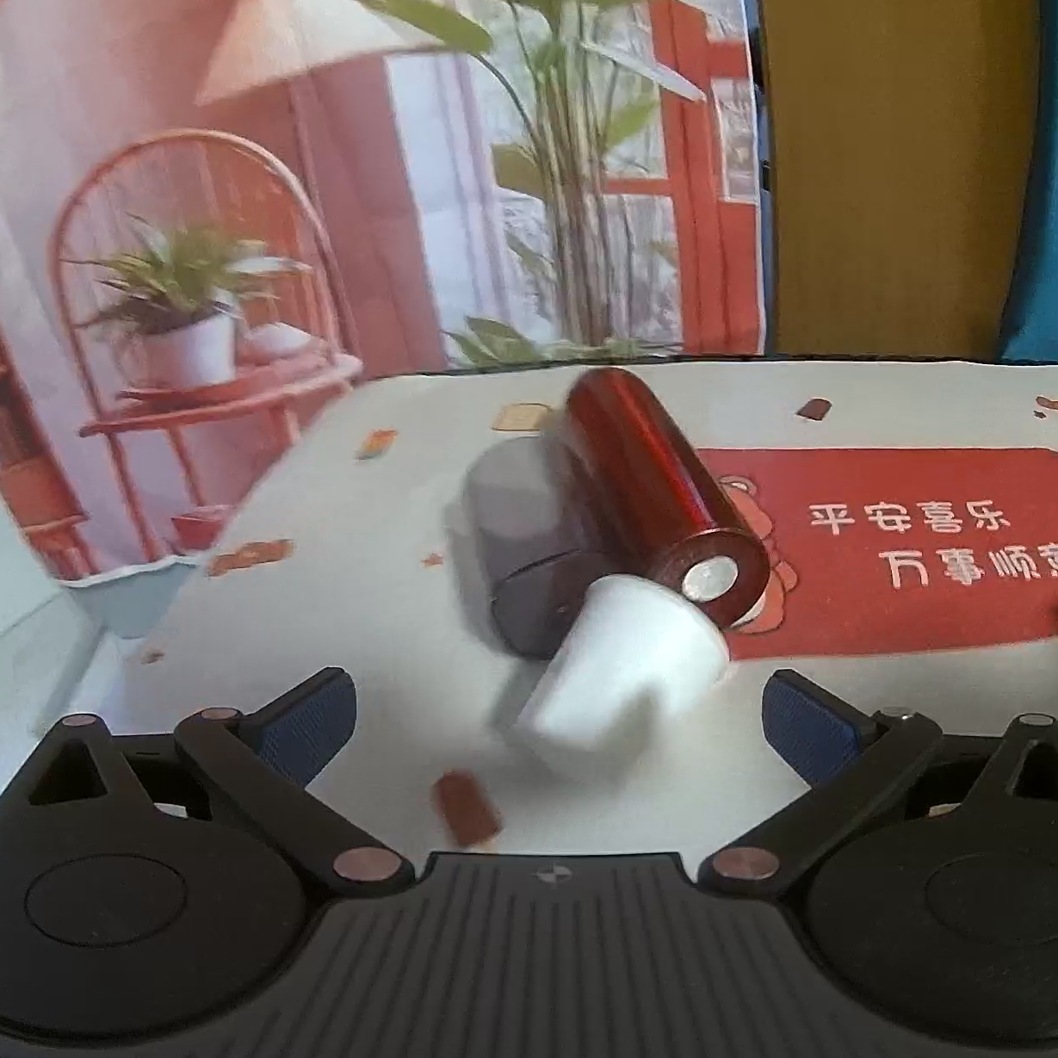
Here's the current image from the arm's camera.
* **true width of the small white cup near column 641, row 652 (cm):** 5.1
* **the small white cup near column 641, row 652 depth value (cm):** 22.4
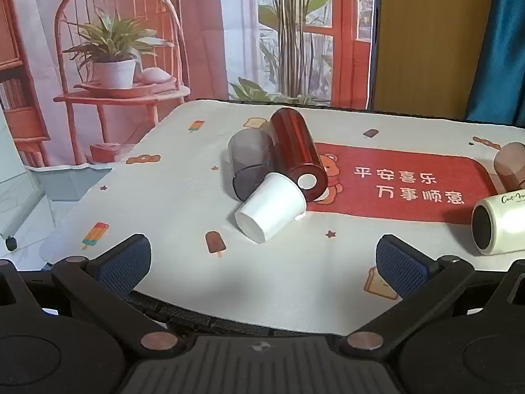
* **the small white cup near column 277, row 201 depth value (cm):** 39.8
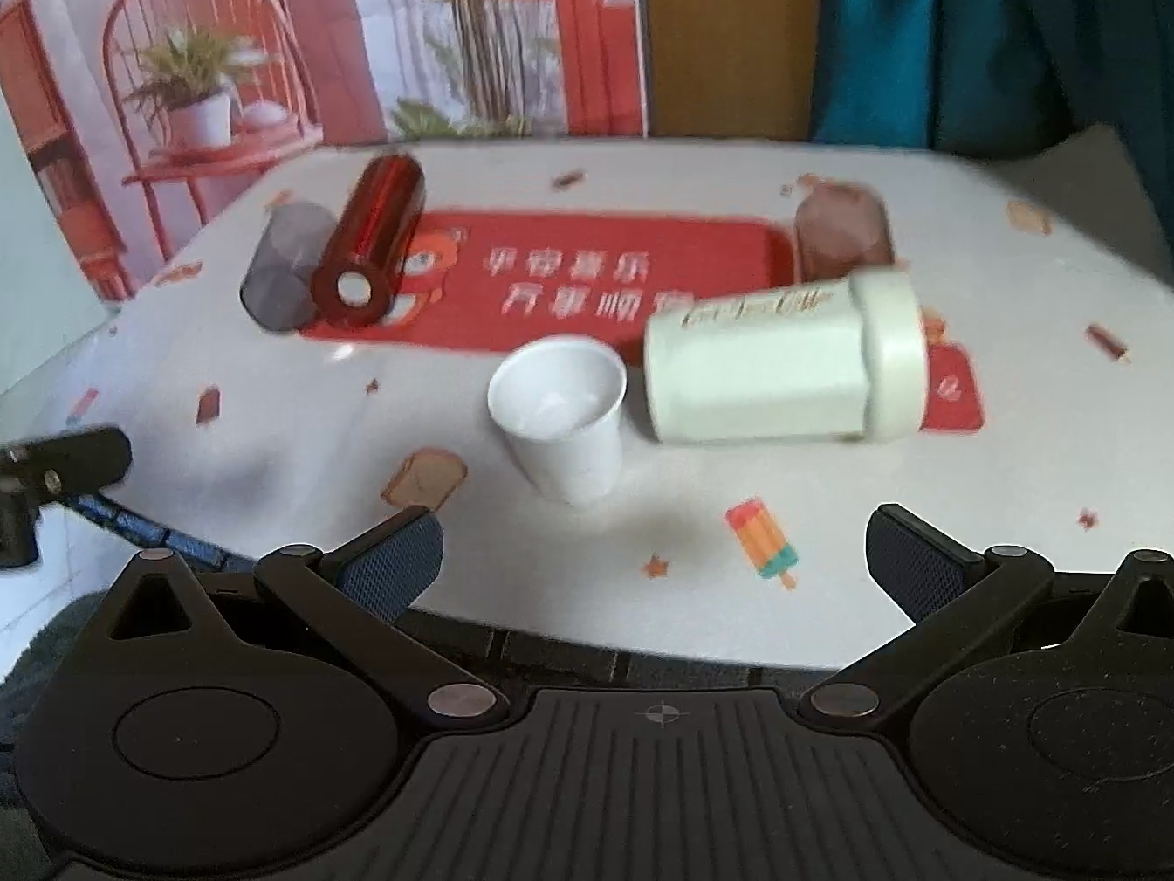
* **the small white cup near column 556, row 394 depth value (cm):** 32.6
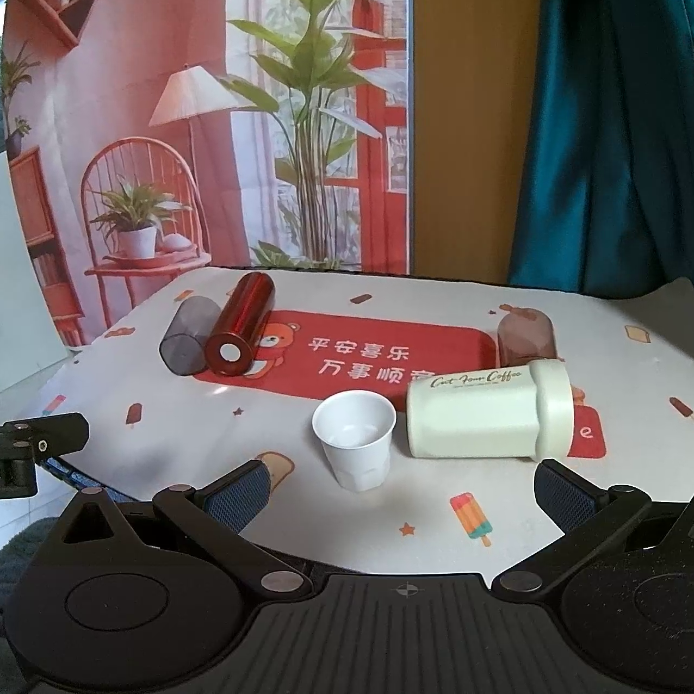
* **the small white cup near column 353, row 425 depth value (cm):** 34.0
